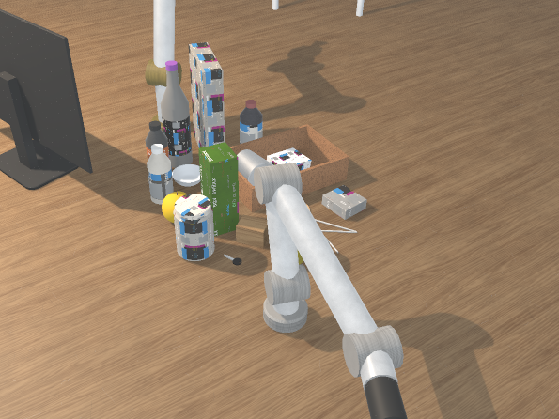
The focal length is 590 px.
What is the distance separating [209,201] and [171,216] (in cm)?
15.7

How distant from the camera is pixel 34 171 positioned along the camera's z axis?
5.305 ft

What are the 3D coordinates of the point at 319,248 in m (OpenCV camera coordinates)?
(0.070, 0.068, 1.043)

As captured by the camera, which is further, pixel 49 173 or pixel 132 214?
pixel 49 173

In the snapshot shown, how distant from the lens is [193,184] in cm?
157.9

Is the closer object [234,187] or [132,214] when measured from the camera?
[234,187]

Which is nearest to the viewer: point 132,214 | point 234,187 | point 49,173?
point 234,187

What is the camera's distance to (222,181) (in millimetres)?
1354

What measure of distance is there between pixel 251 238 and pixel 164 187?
278 mm

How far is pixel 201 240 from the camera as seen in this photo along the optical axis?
1330mm

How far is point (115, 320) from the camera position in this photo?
121.9 centimetres

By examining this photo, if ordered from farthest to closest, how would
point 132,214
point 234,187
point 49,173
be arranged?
point 49,173, point 132,214, point 234,187

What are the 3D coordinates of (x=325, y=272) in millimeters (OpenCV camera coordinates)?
(78, 108, 1023)

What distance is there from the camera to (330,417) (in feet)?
3.497

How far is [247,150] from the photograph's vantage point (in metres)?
1.607

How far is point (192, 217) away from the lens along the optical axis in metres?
1.287

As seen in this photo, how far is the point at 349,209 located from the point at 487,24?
60.57 inches

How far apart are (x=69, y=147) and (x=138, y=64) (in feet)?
2.734

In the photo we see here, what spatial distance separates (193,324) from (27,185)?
2.220ft

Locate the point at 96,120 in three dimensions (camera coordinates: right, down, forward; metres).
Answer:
(-0.585, -0.284, 1.867)

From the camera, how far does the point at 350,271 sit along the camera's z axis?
1.362 m

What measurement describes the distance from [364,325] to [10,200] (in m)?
1.028
